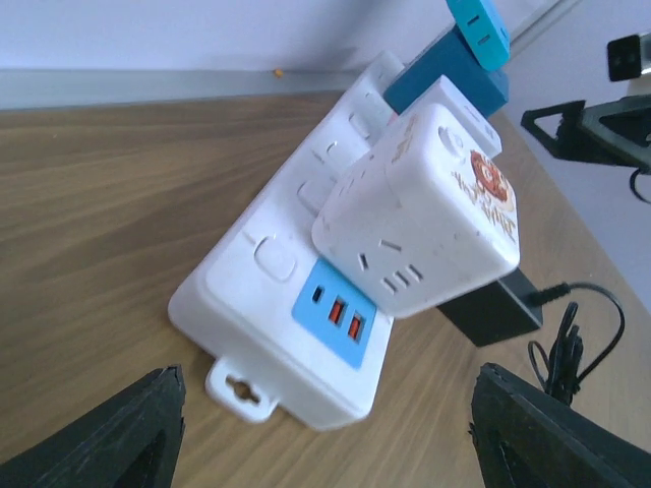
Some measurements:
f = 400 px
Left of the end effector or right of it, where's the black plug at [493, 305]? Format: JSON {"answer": "right"}
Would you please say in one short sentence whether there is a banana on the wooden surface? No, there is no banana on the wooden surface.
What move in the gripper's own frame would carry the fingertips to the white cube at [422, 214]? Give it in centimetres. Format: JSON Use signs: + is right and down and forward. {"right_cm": 3.1, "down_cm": -2.6, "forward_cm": 5.0}
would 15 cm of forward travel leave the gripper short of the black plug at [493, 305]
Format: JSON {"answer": false}
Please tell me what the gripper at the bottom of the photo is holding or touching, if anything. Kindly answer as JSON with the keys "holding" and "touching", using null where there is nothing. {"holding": null, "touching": null}
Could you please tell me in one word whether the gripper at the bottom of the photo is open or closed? Open
